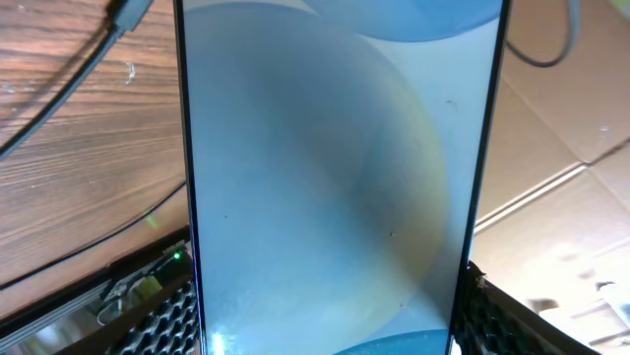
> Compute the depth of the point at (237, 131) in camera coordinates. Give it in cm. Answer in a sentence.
It's about 7.7 centimetres away.
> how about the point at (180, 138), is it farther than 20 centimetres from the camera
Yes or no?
Yes
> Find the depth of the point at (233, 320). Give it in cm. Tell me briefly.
Maybe 9.3 centimetres.
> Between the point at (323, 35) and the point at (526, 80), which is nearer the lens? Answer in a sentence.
It looks like the point at (323, 35) is nearer.
